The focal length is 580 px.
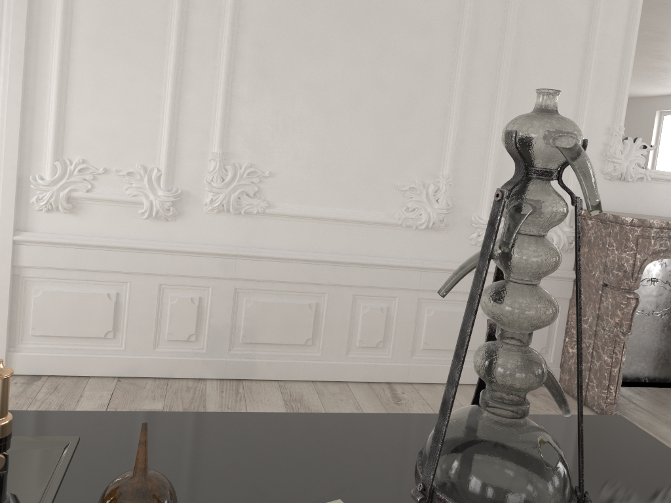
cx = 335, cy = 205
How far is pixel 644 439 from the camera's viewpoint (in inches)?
49.0

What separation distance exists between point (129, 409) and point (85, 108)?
1626mm

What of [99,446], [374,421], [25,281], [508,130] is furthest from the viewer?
[25,281]

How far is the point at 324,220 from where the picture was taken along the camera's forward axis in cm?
352

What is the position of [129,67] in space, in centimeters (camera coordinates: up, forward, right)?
(76, 320, -114)

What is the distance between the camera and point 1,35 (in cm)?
304

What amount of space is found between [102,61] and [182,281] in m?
1.31

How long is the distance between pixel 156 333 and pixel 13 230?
964mm

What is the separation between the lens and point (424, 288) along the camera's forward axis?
3.70 metres

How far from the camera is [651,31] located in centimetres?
387

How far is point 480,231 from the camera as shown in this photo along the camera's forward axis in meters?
3.72

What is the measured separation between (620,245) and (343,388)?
1.90 m

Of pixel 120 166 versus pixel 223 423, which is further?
pixel 120 166

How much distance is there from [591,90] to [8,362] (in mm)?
3907

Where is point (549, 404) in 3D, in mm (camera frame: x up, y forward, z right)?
(-1262, 3668, 1355)

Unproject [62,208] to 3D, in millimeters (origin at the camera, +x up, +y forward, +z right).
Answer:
(-19, 3164, -1491)

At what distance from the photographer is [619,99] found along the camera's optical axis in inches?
152

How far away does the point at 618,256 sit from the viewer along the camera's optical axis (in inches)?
139

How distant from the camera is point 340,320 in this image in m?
3.61

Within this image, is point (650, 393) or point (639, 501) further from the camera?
point (650, 393)

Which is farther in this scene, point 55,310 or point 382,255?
point 382,255

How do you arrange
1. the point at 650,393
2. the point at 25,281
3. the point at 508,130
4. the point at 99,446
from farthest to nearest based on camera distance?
the point at 650,393
the point at 25,281
the point at 99,446
the point at 508,130

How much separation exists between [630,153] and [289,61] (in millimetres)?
2370
